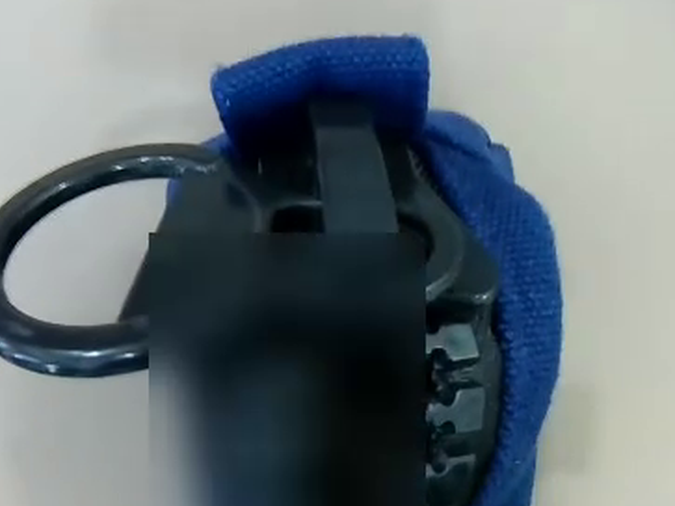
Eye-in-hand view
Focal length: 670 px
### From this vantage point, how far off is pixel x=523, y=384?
10.8 cm

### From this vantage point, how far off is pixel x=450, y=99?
15.7 cm

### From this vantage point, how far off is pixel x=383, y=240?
7.9 cm

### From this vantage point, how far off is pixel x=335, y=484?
7.5 cm

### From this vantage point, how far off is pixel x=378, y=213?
8.3 cm

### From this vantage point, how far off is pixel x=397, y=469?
7.6 cm

